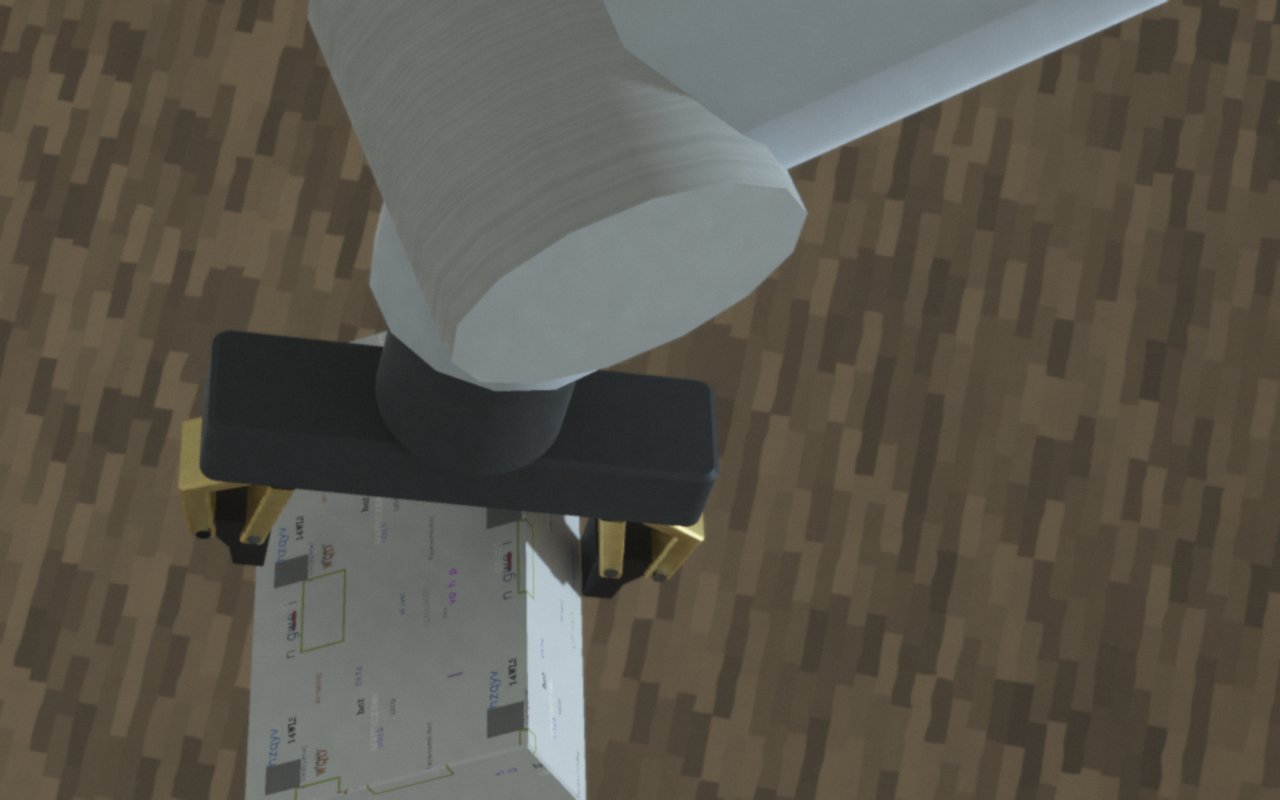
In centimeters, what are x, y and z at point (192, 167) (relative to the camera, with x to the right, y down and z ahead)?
(-34.1, -17.7, 244.8)

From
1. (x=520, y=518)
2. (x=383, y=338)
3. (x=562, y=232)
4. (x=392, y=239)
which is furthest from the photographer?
(x=383, y=338)

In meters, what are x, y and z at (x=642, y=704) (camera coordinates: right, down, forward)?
(0.002, 0.216, 2.279)

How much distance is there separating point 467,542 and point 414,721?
60 mm

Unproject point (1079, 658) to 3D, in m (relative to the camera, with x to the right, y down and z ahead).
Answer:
(0.310, 0.182, 2.260)

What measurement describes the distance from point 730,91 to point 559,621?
0.235m

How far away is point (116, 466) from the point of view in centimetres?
237.5

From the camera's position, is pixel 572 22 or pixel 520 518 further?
pixel 520 518

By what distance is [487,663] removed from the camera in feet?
3.055

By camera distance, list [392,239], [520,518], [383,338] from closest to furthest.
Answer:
[392,239], [520,518], [383,338]

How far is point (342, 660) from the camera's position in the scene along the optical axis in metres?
0.954

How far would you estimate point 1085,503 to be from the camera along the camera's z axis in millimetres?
2296

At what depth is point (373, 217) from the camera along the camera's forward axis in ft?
7.940

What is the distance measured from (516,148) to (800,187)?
5.375 feet

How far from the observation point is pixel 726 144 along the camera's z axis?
2.543 ft

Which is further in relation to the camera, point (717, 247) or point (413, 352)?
point (413, 352)

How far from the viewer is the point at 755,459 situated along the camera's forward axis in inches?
91.72

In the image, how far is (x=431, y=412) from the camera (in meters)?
0.881

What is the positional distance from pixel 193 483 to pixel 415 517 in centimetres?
7.9

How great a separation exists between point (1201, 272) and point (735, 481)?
1.226 feet

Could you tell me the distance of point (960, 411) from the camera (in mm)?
2327

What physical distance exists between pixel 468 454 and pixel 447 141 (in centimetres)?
13.8
